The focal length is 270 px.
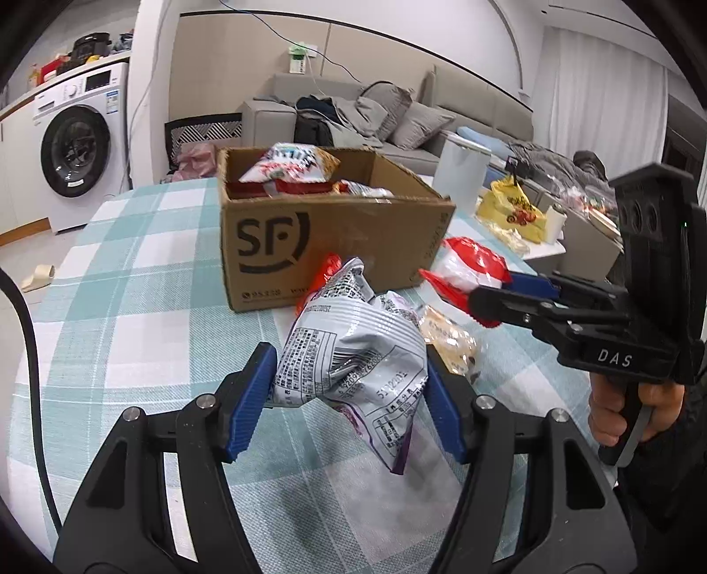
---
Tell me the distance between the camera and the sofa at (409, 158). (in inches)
73.9
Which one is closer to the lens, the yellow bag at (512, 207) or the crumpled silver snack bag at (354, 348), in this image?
crumpled silver snack bag
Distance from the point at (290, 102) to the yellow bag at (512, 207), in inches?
84.2
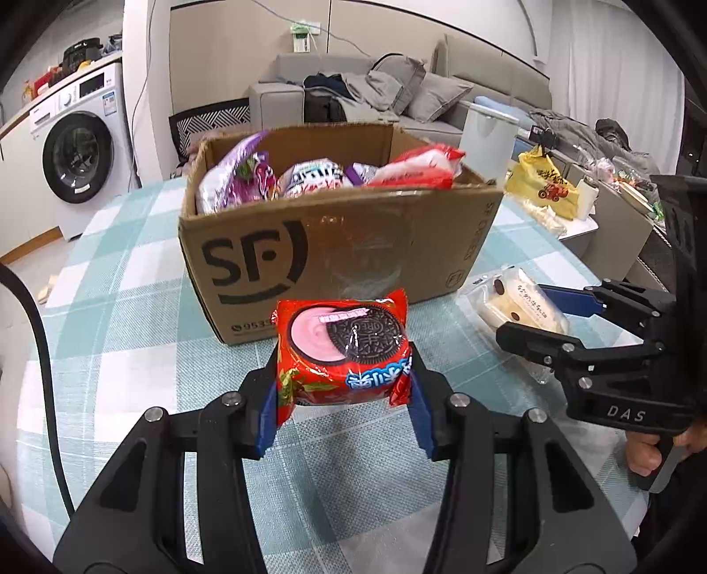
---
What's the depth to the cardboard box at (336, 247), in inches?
6.7
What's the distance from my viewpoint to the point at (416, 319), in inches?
9.3
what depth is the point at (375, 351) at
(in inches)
3.9
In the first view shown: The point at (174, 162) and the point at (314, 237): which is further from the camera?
point at (174, 162)
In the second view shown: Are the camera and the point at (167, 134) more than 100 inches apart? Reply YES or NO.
NO.
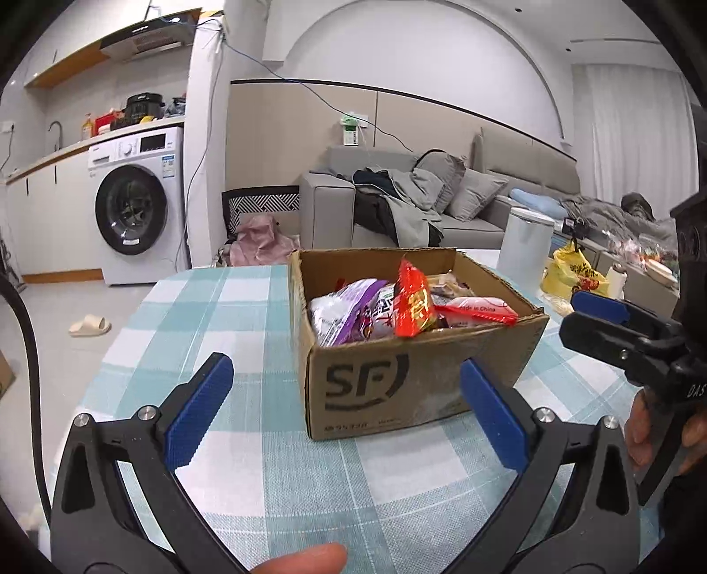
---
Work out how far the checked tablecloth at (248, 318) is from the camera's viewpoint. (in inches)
17.6
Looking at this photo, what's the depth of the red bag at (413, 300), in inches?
8.4
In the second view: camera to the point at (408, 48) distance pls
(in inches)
80.8
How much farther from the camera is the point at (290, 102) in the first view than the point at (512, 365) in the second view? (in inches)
75.0
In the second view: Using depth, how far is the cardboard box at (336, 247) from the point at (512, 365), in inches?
7.1
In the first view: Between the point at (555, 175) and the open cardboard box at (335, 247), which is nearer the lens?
open cardboard box at (335, 247)
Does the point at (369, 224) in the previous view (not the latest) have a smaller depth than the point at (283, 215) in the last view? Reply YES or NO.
YES.
